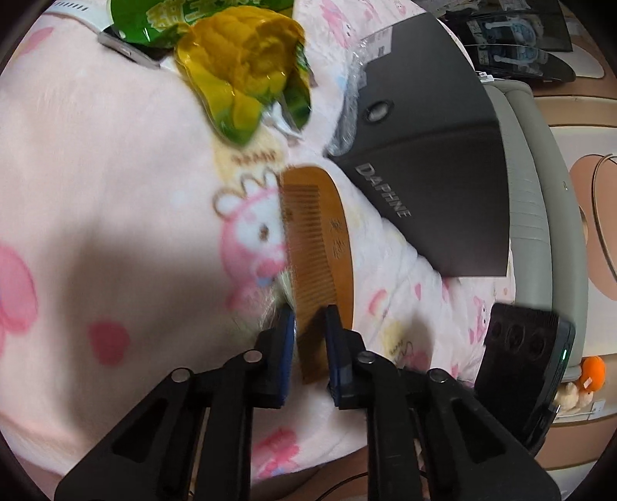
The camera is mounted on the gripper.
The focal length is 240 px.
Query: How far is the point at 332,284 from me, looking through this camera, in centimeters? Roughly is fine. Leave out the unit.
Result: 12
Query: If I'm looking through this camera, how far away is the point at 478,195, in centimeters? Roughly is fine. Leave out the unit.
Result: 12
Query: Which one is less deep in the scene, the point at 365,254 or the point at 165,116?
Result: point at 165,116
Query: how far is it the point at 478,195 to the point at 312,98
Use centimeters. Roughly is fine. Leave out the unit.
Result: 12
Query: Let me know the depth of the point at 312,98. Use centimeters. Roughly is fine. Leave out the unit.
Result: 13
Query: How far off is the point at 380,91 from whoever took this picture, in centimeters? Roughly is fine. Leave out the unit.
Result: 12
Query: Guess how far the point at 358,165 is from the lens. Use centimeters. Roughly is fine. Leave out the unit.
Result: 13
